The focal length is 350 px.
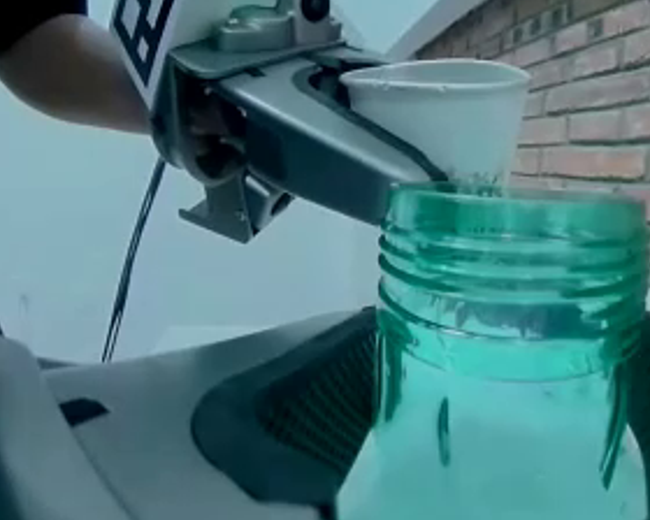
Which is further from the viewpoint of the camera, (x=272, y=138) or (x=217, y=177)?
(x=217, y=177)

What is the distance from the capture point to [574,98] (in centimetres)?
41.3

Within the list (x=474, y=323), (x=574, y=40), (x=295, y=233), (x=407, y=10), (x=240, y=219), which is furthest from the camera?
(x=295, y=233)

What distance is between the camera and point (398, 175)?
0.102 metres

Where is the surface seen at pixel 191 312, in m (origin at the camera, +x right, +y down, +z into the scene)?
(-0.501, 0.204, 1.473)

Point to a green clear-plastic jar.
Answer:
[507,470]

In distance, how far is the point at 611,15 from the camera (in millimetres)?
302

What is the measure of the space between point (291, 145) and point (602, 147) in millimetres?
483

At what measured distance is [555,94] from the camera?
45.6cm

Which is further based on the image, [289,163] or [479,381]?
[289,163]

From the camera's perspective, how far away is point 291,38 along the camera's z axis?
14.9cm

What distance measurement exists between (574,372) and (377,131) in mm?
92

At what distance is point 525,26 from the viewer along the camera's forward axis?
1.680 ft

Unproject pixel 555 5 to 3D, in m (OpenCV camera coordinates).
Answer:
(0.380, -0.449, 0.417)

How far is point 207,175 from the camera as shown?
0.509 ft

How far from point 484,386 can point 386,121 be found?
0.283ft

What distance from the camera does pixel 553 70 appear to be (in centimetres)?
45.4

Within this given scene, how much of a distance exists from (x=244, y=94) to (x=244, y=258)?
1339mm
